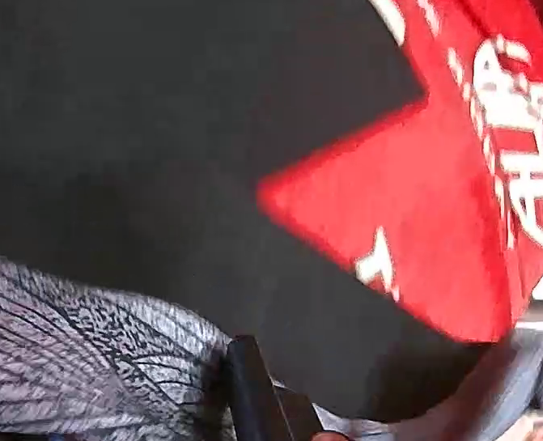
pixel (158, 122) observed depth	189 mm
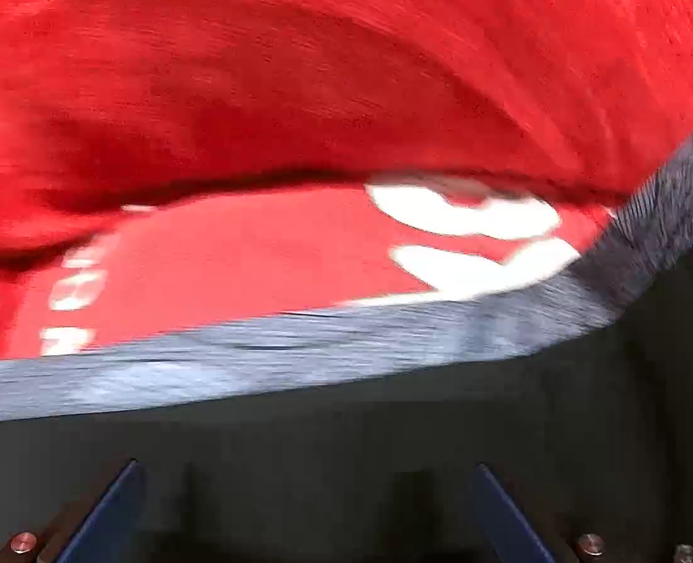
pixel (520, 446) observed depth	142 mm
